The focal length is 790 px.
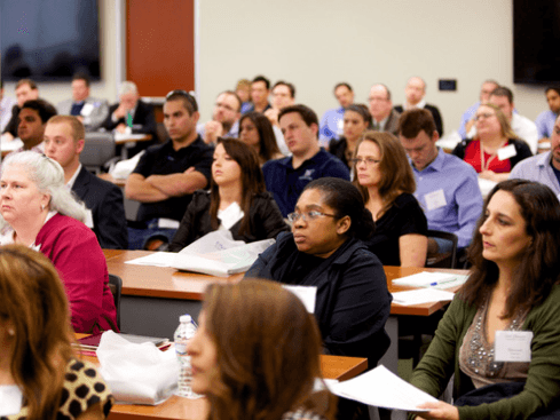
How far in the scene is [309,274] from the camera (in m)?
2.96

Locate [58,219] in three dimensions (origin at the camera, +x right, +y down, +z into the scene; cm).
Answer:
(-89, 4, 316)

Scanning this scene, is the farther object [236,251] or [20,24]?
[20,24]

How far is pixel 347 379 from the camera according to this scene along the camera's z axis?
243 cm

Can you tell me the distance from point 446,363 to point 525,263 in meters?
0.42

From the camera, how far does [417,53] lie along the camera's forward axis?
11.6 metres

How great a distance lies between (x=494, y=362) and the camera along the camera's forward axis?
8.05 ft

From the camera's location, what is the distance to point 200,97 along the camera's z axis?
1327cm

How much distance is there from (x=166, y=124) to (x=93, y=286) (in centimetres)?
317

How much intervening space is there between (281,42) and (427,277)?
9257mm

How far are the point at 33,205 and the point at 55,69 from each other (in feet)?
38.5

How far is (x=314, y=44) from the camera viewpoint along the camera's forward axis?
40.6 feet

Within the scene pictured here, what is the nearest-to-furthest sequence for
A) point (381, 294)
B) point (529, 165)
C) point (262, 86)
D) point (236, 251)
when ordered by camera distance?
point (381, 294), point (236, 251), point (529, 165), point (262, 86)

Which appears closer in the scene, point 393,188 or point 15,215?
point 15,215

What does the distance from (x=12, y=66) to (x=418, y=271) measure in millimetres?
12188

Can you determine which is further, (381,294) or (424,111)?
(424,111)

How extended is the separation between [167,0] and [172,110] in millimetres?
7917

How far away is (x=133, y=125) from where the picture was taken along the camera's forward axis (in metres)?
11.8

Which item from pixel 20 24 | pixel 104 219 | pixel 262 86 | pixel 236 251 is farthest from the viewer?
pixel 20 24

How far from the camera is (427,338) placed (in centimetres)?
422

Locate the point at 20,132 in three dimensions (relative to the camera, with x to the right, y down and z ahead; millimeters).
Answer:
(-2040, -611, 6150)

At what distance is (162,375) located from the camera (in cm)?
219

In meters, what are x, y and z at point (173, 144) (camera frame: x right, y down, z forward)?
(-0.83, -0.51, 6.10)
